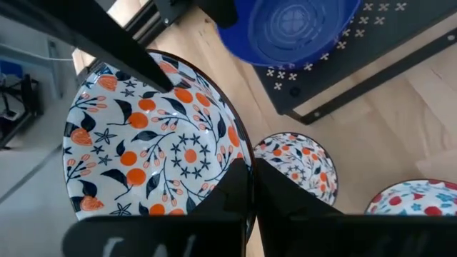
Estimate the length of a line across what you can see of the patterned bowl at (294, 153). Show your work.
Actual size ≈ 10.0 cm
Opposite edges: (267, 137), (337, 183)
Size in the image = √((337 − 267)² + (183 − 137)²) = 84 px
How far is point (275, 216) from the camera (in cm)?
6.8
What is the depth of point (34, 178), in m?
2.45
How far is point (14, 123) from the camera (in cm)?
244.2
